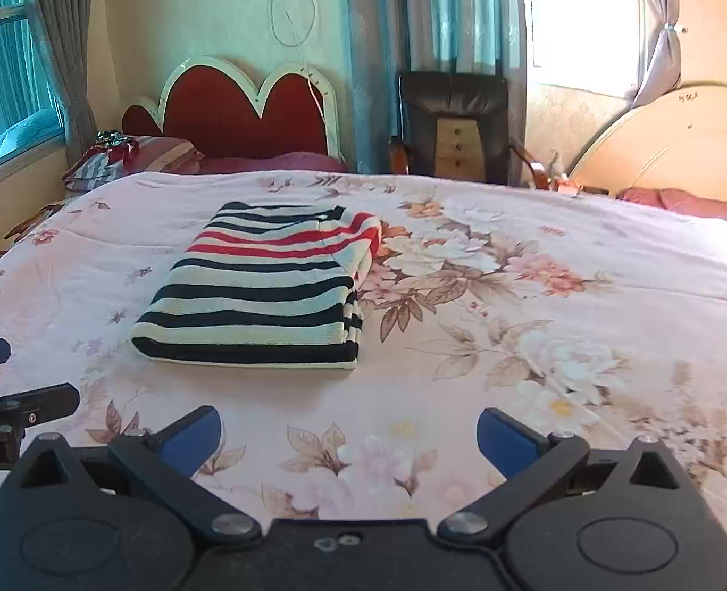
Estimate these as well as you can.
**Question:** What is the depth value of pixel x=267, y=64, in inches?
**Answer:** 67.6 inches

**Question:** Pixel x=269, y=107 vs pixel x=22, y=343, which is nearer the lens?
**Answer:** Pixel x=22, y=343

**Question:** Would you say pixel x=569, y=380 lies more than 8 inches from where the camera is?
**Answer:** Yep

